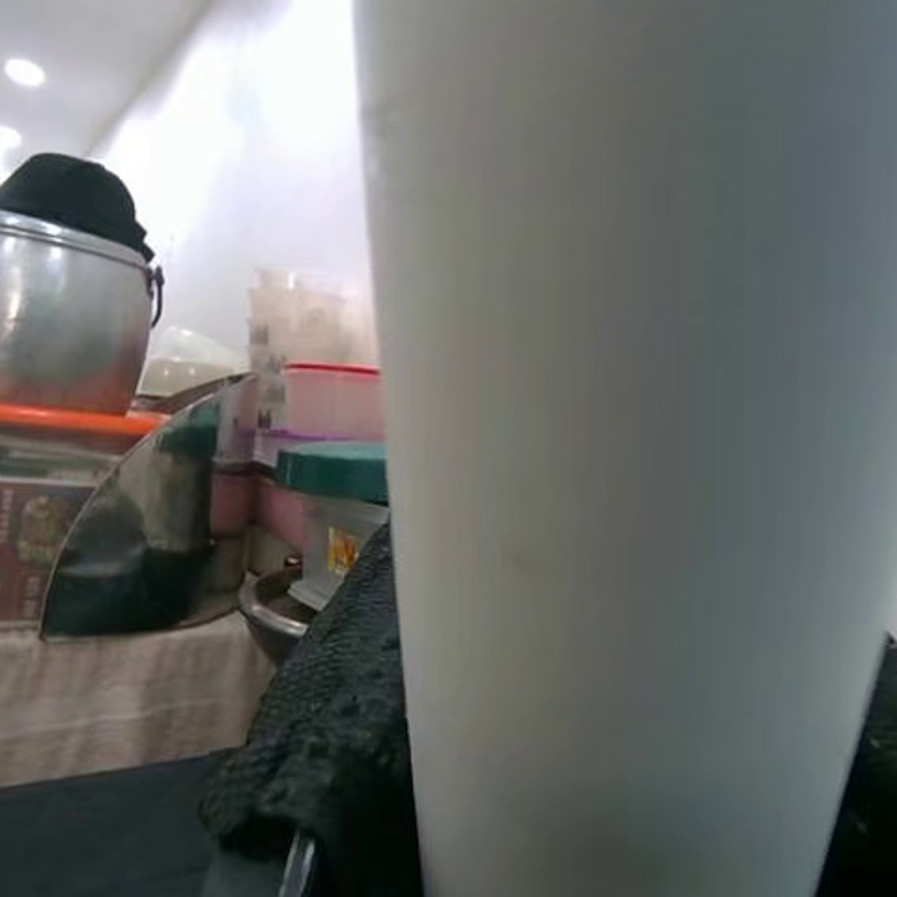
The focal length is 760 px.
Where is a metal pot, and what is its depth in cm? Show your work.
Location: (28, 307)
Opposite edges: (25, 402), (42, 220)
Span in the image = √((42 - 25)² + (402 - 220)²) = 183 px
Real span ≈ 23.9 cm
Depth = focal length × real span / span in the image = 760 × 23.9 / 183 = 99.3 cm
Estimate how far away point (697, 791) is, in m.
0.06
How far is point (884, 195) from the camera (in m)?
0.05
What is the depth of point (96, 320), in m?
1.03
